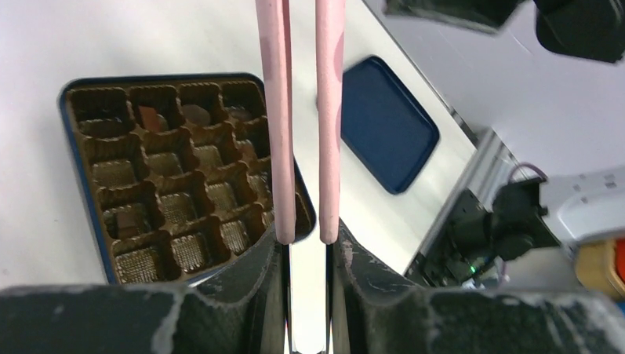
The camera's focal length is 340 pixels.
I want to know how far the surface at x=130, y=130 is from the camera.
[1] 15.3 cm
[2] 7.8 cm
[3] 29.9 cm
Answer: [3]
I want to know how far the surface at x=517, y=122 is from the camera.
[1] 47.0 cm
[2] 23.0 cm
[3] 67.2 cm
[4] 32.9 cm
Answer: [3]
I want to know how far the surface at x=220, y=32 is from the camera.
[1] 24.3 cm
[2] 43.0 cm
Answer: [2]
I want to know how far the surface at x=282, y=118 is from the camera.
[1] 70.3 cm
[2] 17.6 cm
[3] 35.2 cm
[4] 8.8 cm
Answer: [4]
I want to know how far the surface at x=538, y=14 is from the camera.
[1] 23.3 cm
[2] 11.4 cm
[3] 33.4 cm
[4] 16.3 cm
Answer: [1]
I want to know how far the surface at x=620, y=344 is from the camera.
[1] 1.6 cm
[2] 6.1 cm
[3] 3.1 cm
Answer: [3]
